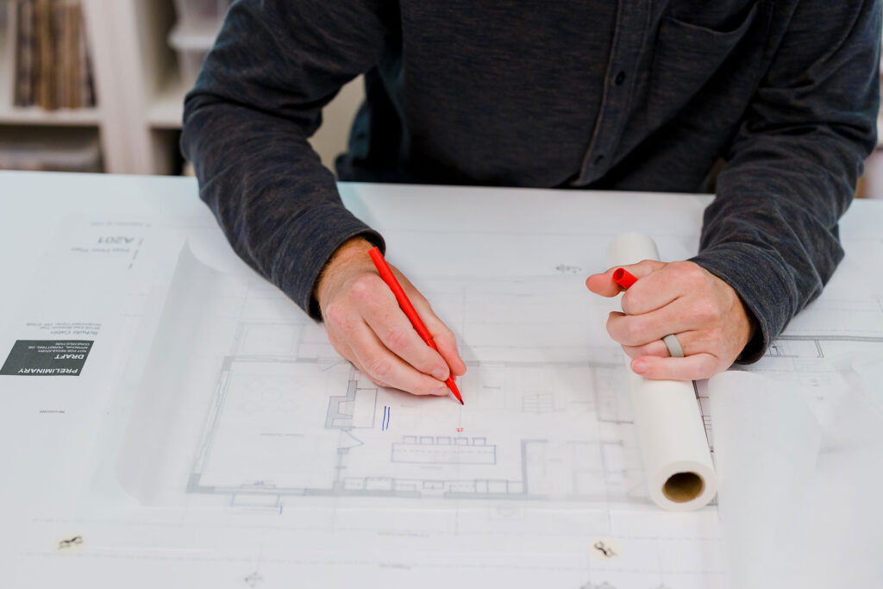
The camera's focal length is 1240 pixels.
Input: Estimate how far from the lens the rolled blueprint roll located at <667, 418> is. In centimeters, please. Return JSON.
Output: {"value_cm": 95.4}
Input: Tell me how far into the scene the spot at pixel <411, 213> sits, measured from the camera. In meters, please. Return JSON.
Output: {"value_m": 1.208}
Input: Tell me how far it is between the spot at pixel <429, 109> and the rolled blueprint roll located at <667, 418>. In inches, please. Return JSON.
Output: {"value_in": 18.5}
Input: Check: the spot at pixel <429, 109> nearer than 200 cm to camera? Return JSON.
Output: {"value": true}
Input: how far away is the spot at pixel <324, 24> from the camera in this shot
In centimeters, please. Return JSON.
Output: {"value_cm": 114.0}
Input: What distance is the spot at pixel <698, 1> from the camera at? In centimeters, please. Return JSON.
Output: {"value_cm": 117.6}
